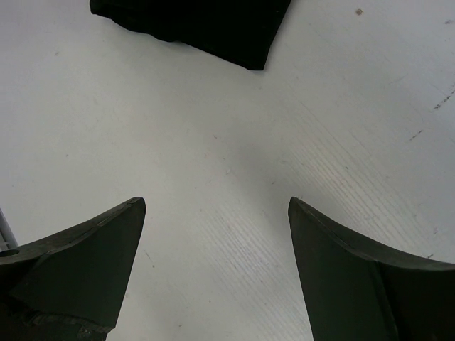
Question: How far apart sideways are the gripper tips and the black fabric @ (x=234, y=30), and in what direction in millimeters?
Answer: 12 right

Question: Suppose you drive the end effector forward by 400 mm. Would you still come up short of the black fabric @ (x=234, y=30)?
Answer: No.

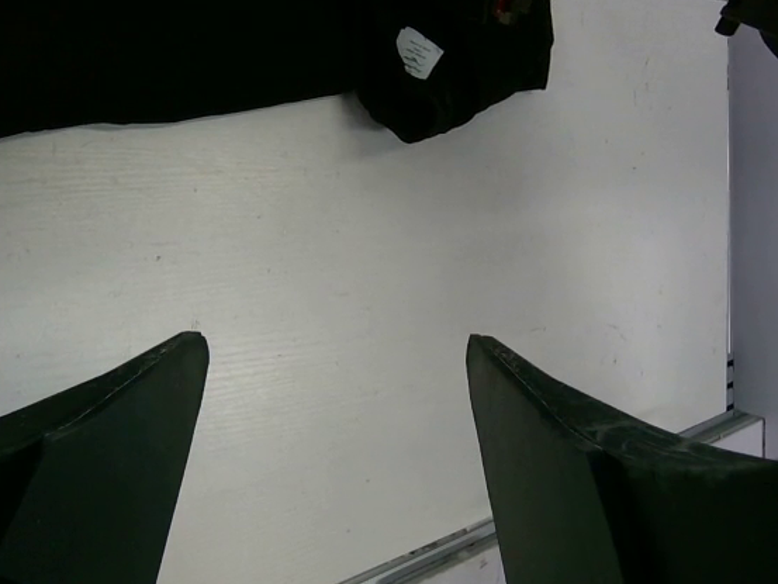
Question: How far apart sideways are the gripper tips and the black fabric @ (x=41, y=37), and in what direction in millimeters?
Answer: 154 left

Question: Suppose you drive the end effector forward by 100 mm. Would you still come up short of the black fabric @ (x=41, y=37)?
Answer: Yes.

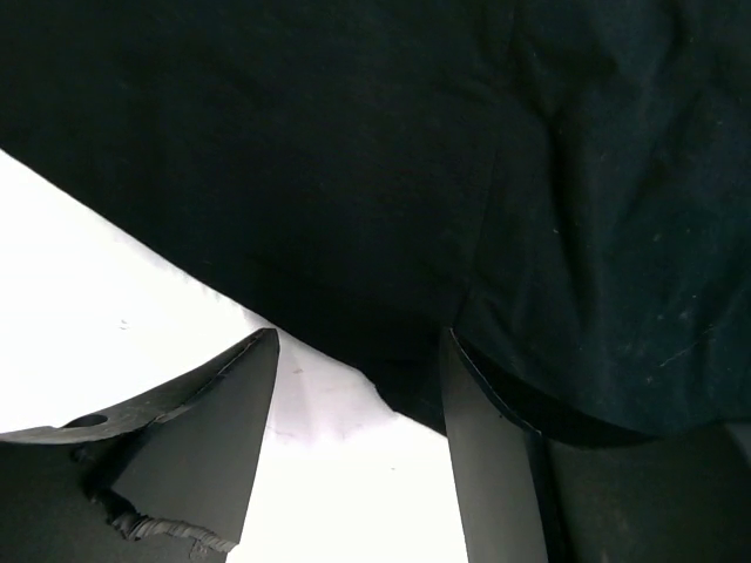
Question: How far apart sideways are the gripper tips and the black fabric @ (x=384, y=173), and in what direction in millimeters?
Answer: 9 right

Question: Suppose you drive the end effector forward by 80 mm. Would you still come up short of the black fabric @ (x=384, y=173)?
Answer: No.

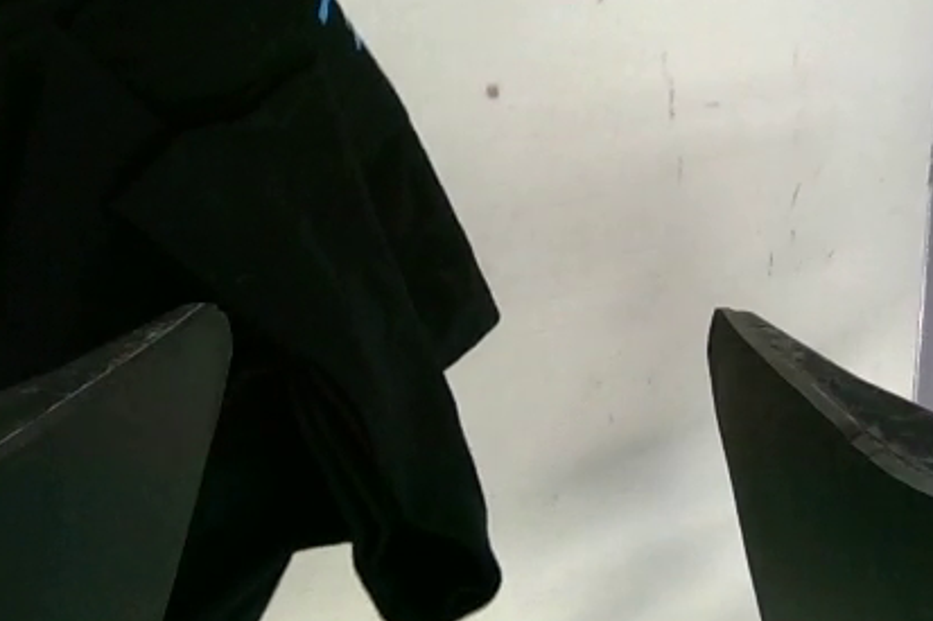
Question: How far apart sideways are the gripper tips and the black fabric @ (x=143, y=125), and in what direction in millimeters?
Answer: 97 left

Question: Suppose you drive the end effector forward by 50 mm. Would you still come up short of the black fabric @ (x=143, y=125)?
Answer: Yes.

